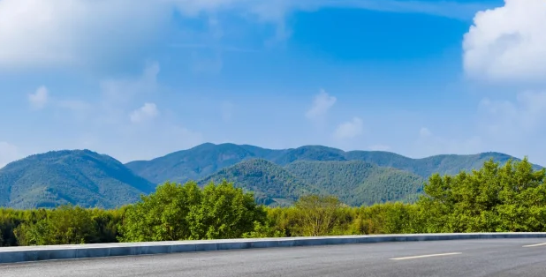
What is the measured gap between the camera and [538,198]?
64.4m

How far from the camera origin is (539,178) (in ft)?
216

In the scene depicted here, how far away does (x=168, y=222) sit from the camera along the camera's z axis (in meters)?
69.8

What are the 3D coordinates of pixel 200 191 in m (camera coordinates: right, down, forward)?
(-8.48, 6.15, 73.38)

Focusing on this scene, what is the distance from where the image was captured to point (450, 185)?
232ft

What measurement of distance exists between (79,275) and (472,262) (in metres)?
7.57

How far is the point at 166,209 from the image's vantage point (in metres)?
70.4

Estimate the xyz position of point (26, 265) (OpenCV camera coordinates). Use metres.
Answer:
(-4.24, 2.18, 10.44)

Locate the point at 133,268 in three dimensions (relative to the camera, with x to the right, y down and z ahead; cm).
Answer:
(-223, 209, 1001)

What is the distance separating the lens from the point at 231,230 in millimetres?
69789

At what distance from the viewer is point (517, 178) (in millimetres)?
66511

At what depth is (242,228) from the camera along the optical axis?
7205 centimetres

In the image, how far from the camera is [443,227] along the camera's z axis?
67.9 metres
